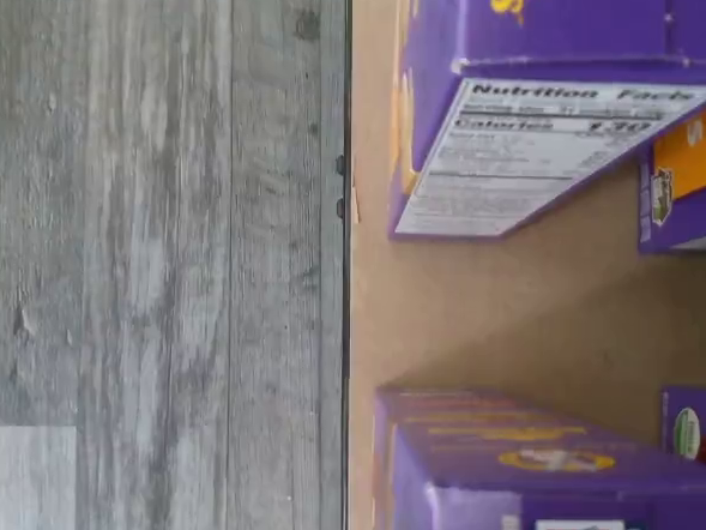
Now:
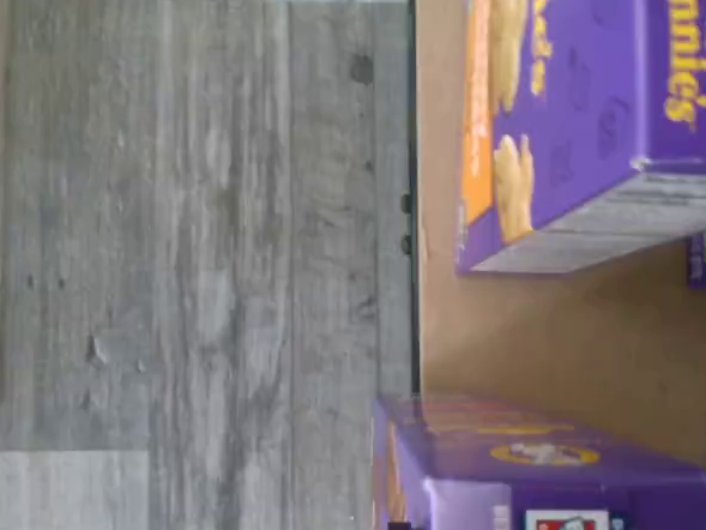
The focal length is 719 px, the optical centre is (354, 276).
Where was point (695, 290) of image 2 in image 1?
[645, 254]
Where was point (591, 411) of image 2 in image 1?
[529, 386]
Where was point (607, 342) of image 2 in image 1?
[548, 312]
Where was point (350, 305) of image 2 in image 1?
[291, 274]
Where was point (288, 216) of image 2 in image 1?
[227, 181]
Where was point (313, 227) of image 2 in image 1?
[253, 192]
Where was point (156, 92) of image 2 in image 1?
[89, 51]
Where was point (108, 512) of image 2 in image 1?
[35, 489]
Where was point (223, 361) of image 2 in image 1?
[156, 333]
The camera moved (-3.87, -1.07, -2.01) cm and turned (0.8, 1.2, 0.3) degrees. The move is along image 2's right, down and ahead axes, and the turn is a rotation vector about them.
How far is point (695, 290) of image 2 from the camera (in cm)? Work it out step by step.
Match in image 1: (645, 254)
Lens distortion: small
With the camera's turn undone = (645, 254) rotated by (-0.8, -1.2, -0.3) degrees = (627, 263)
Disparity in x = 627 − 695 = -68 px
Pixels from centre = 627 − 354 = 273 px
Depth = (focal length × move right − pixels from centre × move ahead) ÷ disparity = (719 × (-3.87) − 273 × (-2.01)) ÷ (-68) = (-2782.53 − (-548.73)) ÷ (-68) = -2233.8 ÷ (-68) = 32.9 cm
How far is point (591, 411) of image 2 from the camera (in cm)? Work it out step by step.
Match in image 1: (529, 386)
Lens distortion: small
With the camera's turn undone = (529, 386) rotated by (-0.8, -1.2, -0.3) degrees = (514, 395)
Disparity in x = 514 − 591 = -77 px
Pixels from centre = 514 − 354 = 160 px
Depth = (focal length × move right − pixels from centre × move ahead) ÷ disparity = (719 × (-3.87) − 160 × (-2.01)) ÷ (-77) = (-2782.53 − (-321.6)) ÷ (-77) = -2460.93 ÷ (-77) = 32.0 cm
